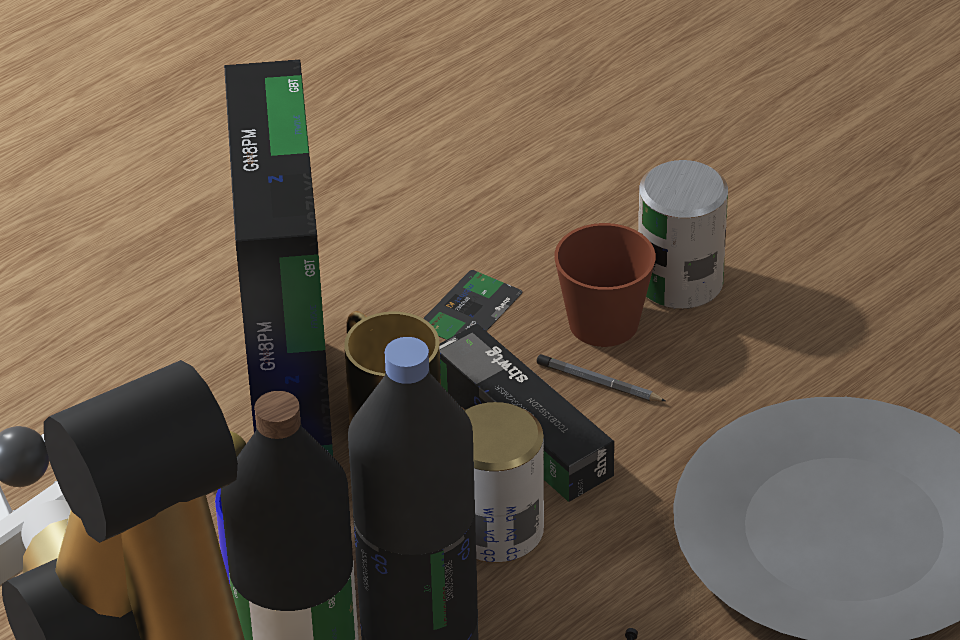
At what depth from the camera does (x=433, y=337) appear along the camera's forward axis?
235.5cm

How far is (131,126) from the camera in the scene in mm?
2694

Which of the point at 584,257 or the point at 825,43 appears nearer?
the point at 584,257

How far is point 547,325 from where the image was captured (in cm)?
248.5

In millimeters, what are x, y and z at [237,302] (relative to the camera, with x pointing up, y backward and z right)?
(15, -2513, -208)

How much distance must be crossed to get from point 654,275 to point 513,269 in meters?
0.133

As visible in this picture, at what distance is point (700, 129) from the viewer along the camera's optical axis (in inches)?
105.37

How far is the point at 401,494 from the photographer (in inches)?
80.33

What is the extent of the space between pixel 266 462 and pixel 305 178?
0.275 metres

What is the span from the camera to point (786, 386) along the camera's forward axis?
7.956 ft

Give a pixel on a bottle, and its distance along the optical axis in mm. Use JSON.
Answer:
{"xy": [289, 532], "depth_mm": 1991}

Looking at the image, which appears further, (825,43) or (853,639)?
(825,43)

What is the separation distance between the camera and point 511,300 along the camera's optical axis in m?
2.508

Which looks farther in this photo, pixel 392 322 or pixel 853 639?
pixel 392 322

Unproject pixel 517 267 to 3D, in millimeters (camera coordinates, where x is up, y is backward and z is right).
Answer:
(45, -2540, 32)

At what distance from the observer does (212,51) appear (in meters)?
2.776

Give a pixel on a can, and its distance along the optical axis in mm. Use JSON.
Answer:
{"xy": [507, 481], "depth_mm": 2220}

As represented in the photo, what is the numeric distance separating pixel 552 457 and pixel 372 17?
0.653 metres

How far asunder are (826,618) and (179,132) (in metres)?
0.814
